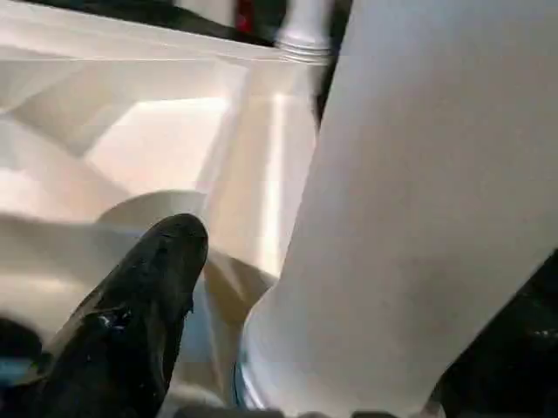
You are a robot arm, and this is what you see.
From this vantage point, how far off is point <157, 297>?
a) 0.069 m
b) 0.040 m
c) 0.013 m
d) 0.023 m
a
